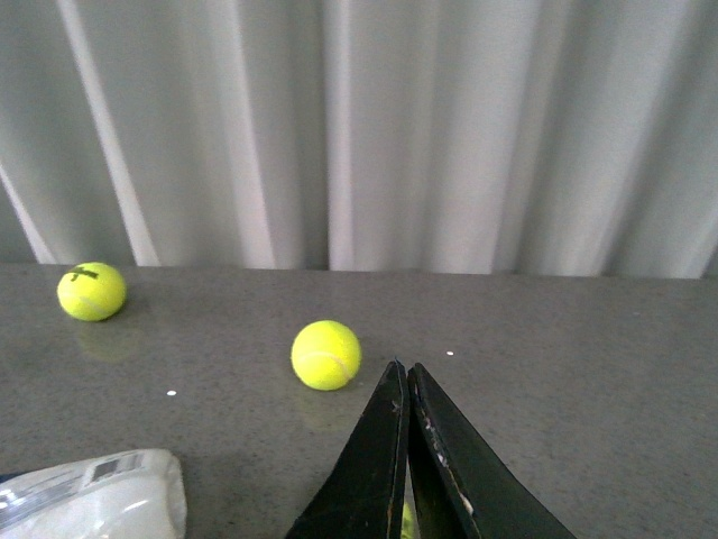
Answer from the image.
I want to know how far point x=603, y=172 is from the camera.
A. 5275 mm B. 2488 mm C. 1173 mm D. 553 mm
D
I want to know how far point x=264, y=409 is from the camera.
A. 297 mm B. 426 mm
B
I want to know how far point x=444, y=106 is from the camera.
A. 528 mm B. 1032 mm C. 138 mm D. 270 mm
A
I want to know how far point x=582, y=213 is from the camera.
A. 591 mm B. 957 mm
A
I want to know how far point x=525, y=264 is from the camera.
A. 667 mm B. 385 mm
A
I want to know how far point x=546, y=212 is from the camera.
A. 293 mm B. 139 mm C. 1302 mm D. 618 mm
D
Tell me how far into the scene point x=329, y=200 sits, measured from the camera.
A. 598 mm B. 340 mm C. 1052 mm
A
